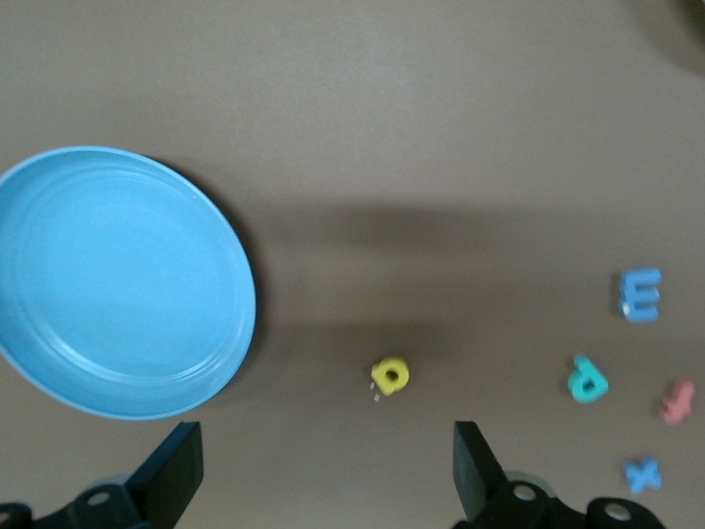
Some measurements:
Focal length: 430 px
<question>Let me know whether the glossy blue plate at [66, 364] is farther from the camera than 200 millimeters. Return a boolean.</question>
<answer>true</answer>
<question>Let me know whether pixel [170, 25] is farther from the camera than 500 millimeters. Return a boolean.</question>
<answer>false</answer>
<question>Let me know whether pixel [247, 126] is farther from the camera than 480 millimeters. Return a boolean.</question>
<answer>false</answer>
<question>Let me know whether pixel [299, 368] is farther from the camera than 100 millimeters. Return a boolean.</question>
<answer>true</answer>
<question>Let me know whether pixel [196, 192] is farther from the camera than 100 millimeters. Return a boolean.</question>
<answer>true</answer>
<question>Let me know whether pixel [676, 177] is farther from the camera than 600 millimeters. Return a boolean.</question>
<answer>false</answer>
